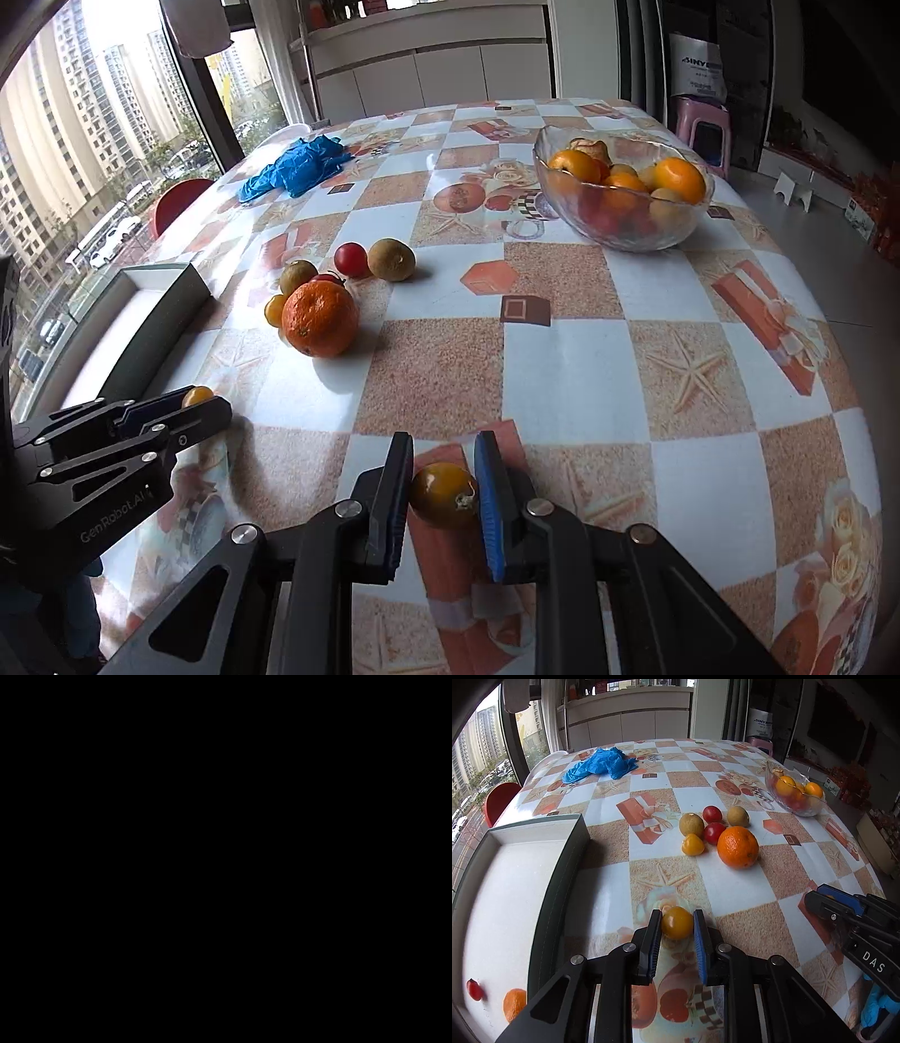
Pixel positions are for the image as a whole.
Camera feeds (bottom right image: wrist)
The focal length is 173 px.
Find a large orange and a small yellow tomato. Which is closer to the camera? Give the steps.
Large orange: pixel (738, 847), depth ≈ 13.6 cm
Small yellow tomato: pixel (677, 921), depth ≈ 10.7 cm
Compare the depths: 10.7 < 13.6
Answer: small yellow tomato
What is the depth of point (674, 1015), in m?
0.088
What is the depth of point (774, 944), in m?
0.117
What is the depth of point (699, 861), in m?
0.163
